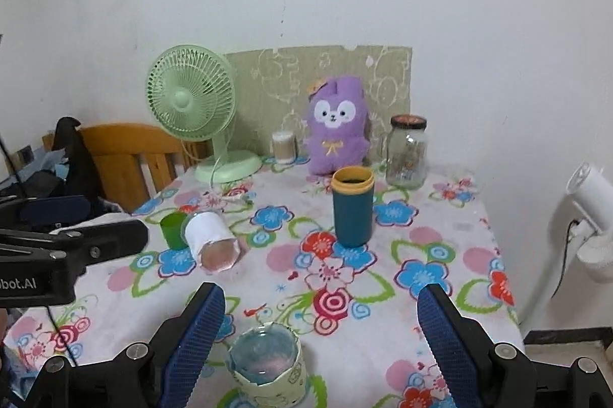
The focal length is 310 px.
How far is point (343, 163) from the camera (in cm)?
66.1
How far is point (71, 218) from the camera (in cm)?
17.5
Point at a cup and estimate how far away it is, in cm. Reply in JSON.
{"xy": [352, 184], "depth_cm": 41.1}
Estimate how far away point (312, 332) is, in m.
0.331
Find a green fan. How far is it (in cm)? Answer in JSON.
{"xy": [189, 84], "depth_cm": 54.4}
